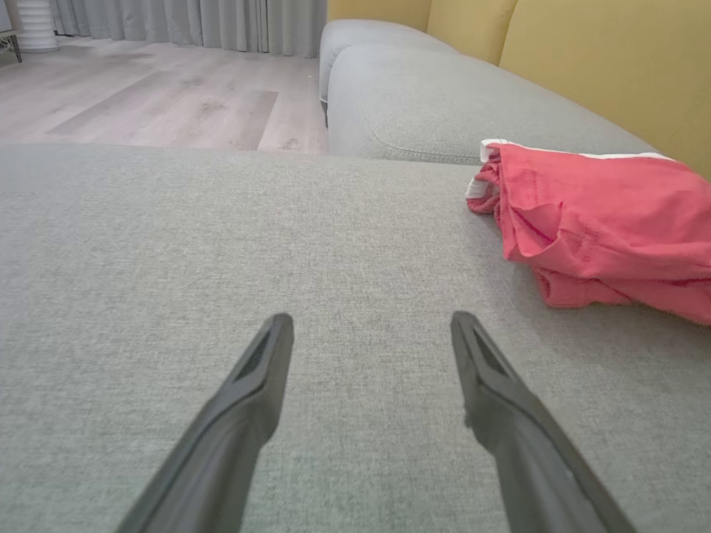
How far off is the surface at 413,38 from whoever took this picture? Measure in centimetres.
Somewhere near 167.4 cm.
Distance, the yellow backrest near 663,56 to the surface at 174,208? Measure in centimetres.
Around 95.7 cm, point to point.
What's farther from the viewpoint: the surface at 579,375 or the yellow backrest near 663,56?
Looks like the yellow backrest near 663,56.
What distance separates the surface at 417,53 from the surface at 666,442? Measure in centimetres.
Roughly 125.1 cm.
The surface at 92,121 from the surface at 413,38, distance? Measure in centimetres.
Approximately 129.8 cm.
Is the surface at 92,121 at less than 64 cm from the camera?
no
